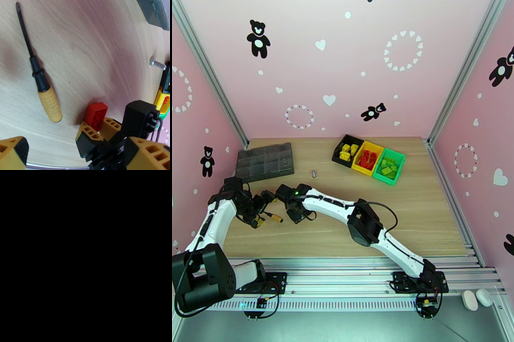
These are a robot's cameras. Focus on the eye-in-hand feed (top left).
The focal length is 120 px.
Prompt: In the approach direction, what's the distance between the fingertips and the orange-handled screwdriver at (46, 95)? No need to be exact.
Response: 6 centimetres or so.

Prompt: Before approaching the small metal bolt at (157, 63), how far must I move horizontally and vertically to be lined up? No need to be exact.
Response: Move 22 centimetres to the right and 3 centimetres up to align with the small metal bolt at (157, 63).

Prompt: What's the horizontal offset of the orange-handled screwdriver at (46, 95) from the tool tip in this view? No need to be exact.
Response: Approximately 4 centimetres to the left.

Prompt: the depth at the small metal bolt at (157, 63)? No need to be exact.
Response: 24 centimetres from the camera.

